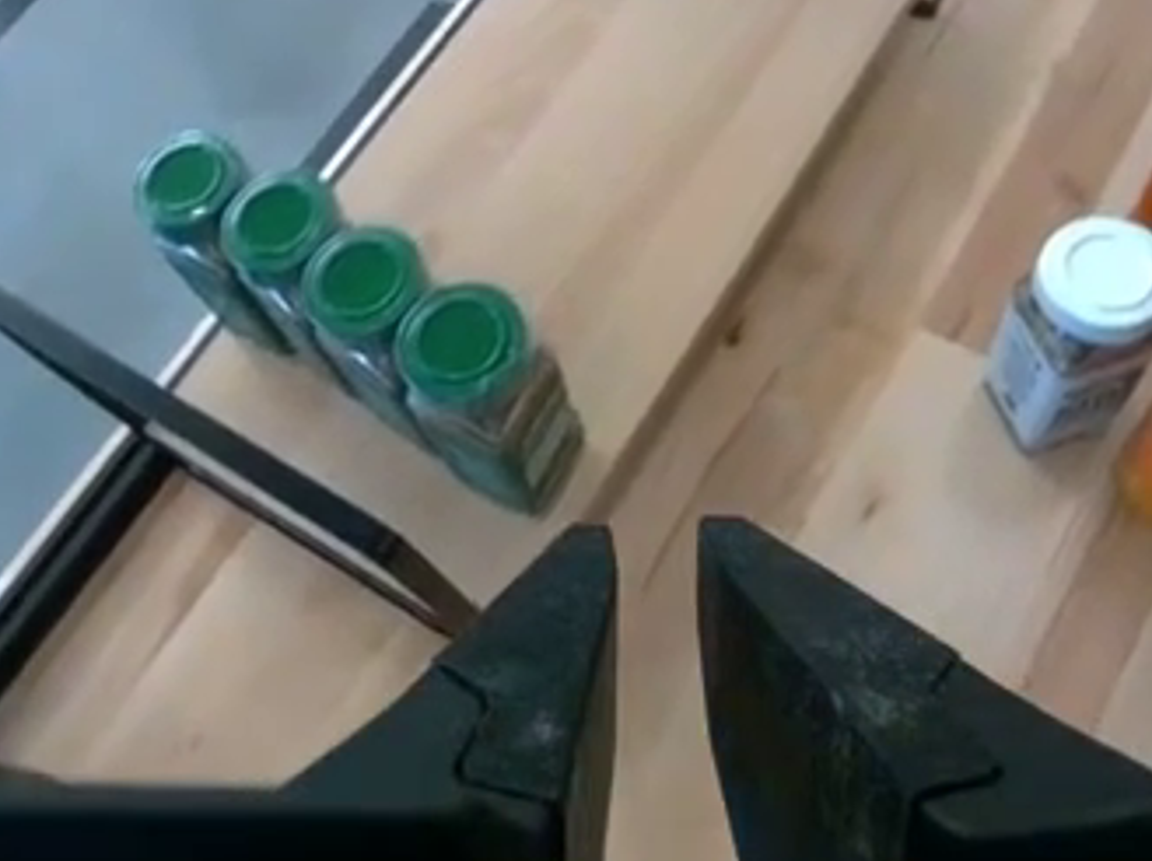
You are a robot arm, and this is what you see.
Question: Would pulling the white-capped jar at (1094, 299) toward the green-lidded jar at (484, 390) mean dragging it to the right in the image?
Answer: no

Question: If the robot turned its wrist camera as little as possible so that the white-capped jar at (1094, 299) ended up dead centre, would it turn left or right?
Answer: right

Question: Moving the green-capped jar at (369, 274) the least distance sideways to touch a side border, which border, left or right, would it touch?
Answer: left

